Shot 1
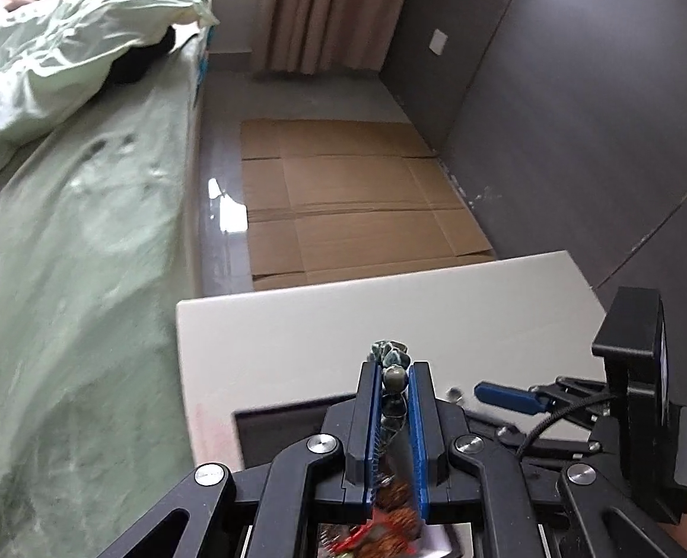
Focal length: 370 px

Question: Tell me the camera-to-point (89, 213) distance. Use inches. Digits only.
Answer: 12.3

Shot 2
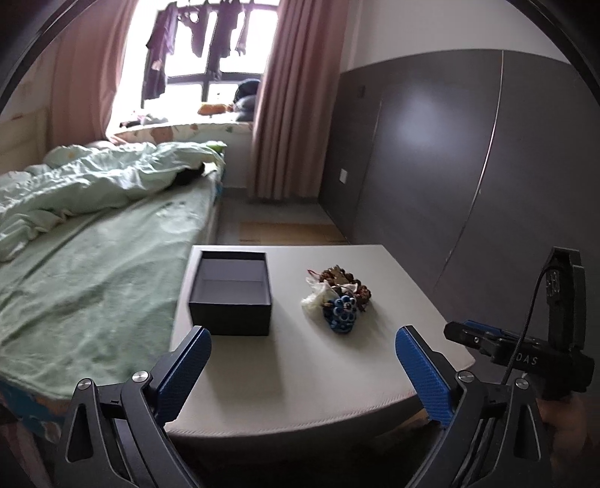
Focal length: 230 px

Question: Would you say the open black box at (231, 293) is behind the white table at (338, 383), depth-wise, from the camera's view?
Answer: yes

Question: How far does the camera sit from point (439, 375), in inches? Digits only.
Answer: 2.7

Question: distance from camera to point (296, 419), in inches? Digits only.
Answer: 7.8

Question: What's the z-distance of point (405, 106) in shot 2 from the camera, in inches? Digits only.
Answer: 32.0

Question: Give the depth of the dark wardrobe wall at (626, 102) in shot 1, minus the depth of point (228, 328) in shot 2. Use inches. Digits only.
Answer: 9.6

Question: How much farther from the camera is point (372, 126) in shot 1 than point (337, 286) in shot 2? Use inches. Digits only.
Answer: 37.5

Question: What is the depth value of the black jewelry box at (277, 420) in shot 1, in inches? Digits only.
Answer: 7.8

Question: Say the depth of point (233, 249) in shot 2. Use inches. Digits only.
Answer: 17.6

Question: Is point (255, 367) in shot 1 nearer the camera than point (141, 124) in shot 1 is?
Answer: yes

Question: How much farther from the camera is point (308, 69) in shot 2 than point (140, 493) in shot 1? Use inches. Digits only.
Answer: 40.8

